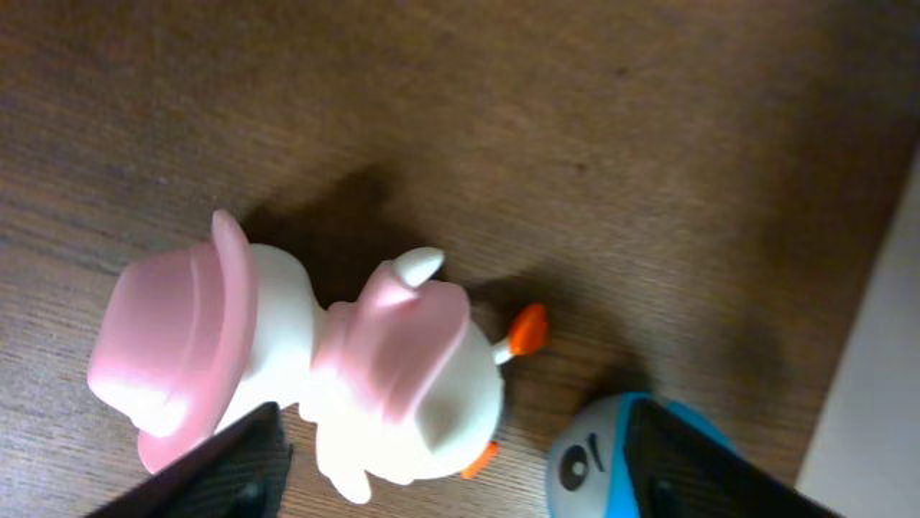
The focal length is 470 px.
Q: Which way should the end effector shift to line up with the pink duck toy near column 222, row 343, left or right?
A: left
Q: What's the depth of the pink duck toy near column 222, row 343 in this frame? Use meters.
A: approximately 0.105m
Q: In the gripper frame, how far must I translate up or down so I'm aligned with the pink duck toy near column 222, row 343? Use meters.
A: 0.009m up
